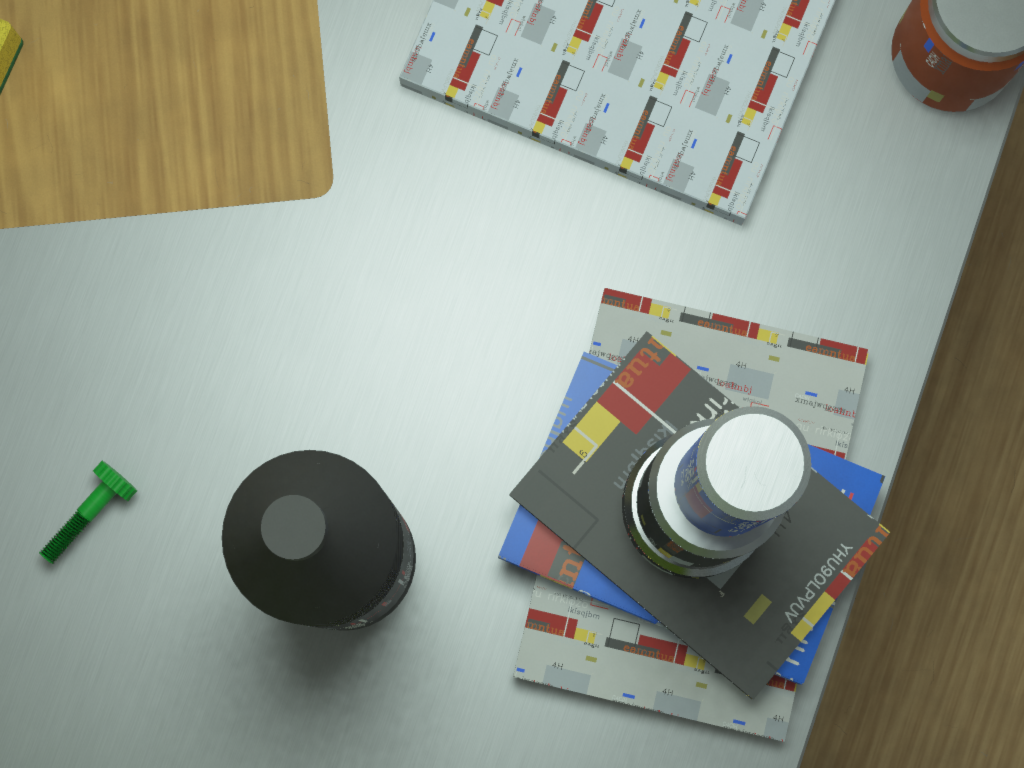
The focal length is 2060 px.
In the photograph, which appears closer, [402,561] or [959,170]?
[402,561]

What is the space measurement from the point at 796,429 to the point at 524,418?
0.351 meters

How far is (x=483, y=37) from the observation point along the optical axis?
1.287 meters

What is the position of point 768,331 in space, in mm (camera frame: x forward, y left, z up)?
(1266, -158, 32)

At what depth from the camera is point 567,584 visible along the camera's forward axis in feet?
4.022

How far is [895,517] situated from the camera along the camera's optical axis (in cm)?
190.1

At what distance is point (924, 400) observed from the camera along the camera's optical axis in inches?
75.41

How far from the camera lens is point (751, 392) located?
4.136 ft

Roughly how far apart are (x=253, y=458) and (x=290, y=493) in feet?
0.946

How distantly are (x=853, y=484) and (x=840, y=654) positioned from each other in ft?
2.245

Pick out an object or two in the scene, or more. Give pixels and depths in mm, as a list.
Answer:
- bolt (89,509): 1249 mm
- book (729,604): 1214 mm

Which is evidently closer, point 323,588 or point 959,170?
point 323,588

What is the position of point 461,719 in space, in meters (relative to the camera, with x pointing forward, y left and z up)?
(1.253, 0.031, -0.204)

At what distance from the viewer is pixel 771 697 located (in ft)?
4.057

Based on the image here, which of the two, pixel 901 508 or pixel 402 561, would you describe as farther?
pixel 901 508

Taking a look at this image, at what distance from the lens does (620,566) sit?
1216mm

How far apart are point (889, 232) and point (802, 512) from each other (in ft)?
0.647

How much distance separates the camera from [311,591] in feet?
3.290
